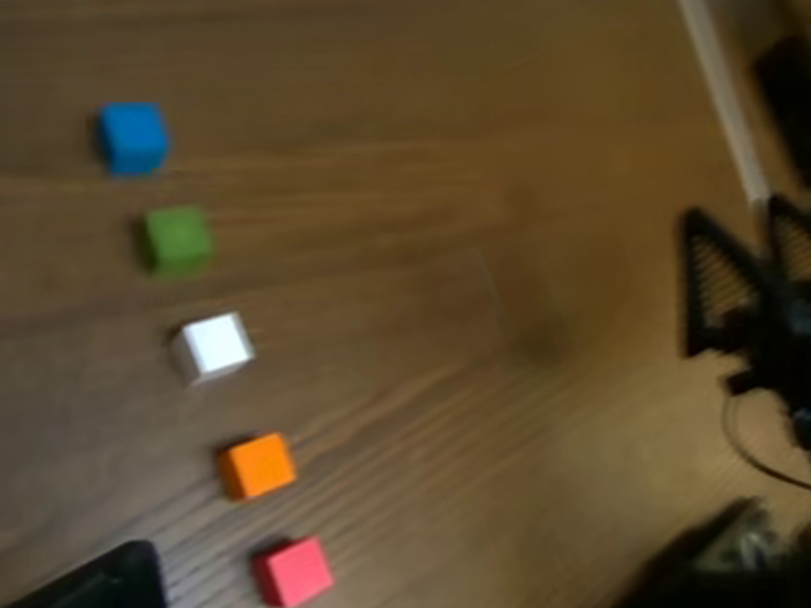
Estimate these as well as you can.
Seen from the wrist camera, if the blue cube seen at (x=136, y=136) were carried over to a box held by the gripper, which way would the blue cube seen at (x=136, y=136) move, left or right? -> right
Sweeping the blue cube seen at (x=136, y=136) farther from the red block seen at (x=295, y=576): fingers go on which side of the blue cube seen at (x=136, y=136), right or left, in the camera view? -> right
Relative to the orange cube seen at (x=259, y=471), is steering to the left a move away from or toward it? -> toward
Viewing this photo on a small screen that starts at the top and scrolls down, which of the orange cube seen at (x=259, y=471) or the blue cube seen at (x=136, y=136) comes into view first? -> the blue cube
